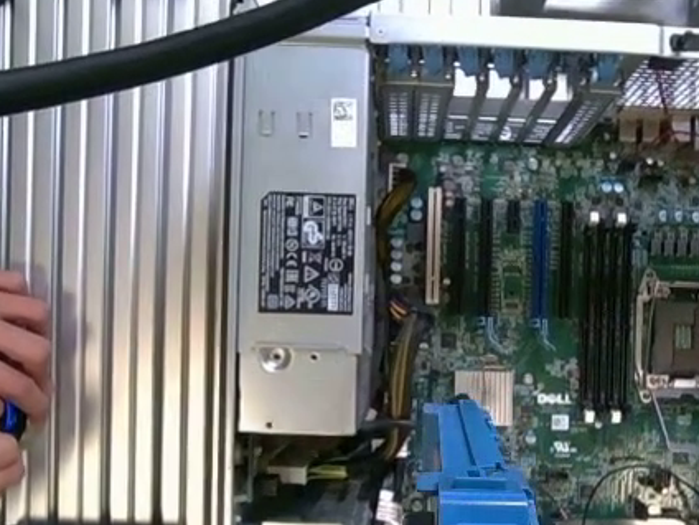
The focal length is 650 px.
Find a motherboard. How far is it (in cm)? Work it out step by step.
Pixel: (604, 284)
Edges: (590, 145), (602, 516)
Size in the image = √((602 - 590)² + (516 - 145)²) = 371 px
Physical size ≈ 29.0 cm
Depth = focal length · physical size / size in the image = 650 · 29.0 / 371 = 50.8 cm
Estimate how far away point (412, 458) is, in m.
0.498
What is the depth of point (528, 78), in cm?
38.5
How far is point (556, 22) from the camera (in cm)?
34.5
